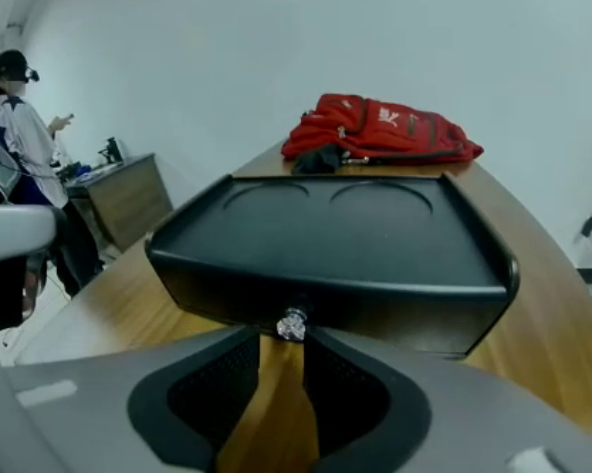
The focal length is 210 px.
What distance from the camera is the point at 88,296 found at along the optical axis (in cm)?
20.1

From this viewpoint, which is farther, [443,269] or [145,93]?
[145,93]

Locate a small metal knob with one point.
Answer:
(293, 327)

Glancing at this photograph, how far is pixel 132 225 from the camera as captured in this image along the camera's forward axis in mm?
1069

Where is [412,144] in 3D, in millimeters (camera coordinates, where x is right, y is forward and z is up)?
(269, 438, 209)

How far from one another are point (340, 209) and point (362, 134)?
1.319 ft

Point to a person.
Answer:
[20, 154]

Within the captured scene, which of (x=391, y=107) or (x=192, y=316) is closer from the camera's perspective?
(x=192, y=316)

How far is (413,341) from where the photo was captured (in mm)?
132

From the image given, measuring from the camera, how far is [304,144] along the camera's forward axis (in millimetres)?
504

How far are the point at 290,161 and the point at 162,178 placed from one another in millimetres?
1099

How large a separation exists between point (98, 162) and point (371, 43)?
6.417 feet

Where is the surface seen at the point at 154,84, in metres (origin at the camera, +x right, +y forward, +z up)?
(-0.741, 0.842, 0.798)

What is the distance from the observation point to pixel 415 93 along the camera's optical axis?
2.023 feet

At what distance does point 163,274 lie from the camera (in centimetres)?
15.1

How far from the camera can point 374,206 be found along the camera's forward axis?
0.542 feet

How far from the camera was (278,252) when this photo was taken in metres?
0.135

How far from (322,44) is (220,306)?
2.876 ft

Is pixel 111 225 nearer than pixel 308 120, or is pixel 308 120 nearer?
pixel 308 120
